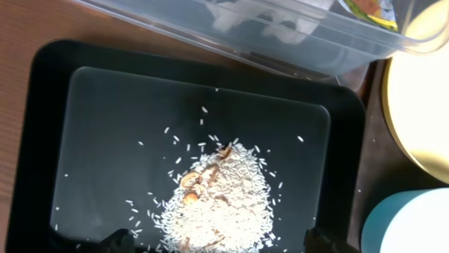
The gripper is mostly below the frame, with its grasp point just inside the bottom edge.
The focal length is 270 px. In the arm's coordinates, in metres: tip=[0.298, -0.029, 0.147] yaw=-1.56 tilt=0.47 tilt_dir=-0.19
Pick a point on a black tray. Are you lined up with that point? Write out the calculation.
Black tray: at (109, 94)
Where the gripper would land: (199, 185)
Error right in the picture ≈ -0.082 m
Error up in the picture ≈ 0.082 m
Picture right, in the arm's axes = (cos(yaw), sin(yaw)) = (cos(-1.56), sin(-1.56)) = (0.011, -1.000)
Picture up, in the arm's axes = (-sin(yaw), cos(yaw)) = (1.000, 0.011)
Move = error right * picture right + error up * picture up = -0.082 * (0.011, -1.000) + 0.082 * (1.000, 0.011) = (0.081, 0.083) m
Goal = tip + move = (0.298, -0.029) + (0.081, 0.083) = (0.379, 0.054) m
Distance to move = sqrt(0.081^2 + 0.083^2) = 0.116 m
Lined up (within 0.02 m)? 0.116 >= 0.02, so no
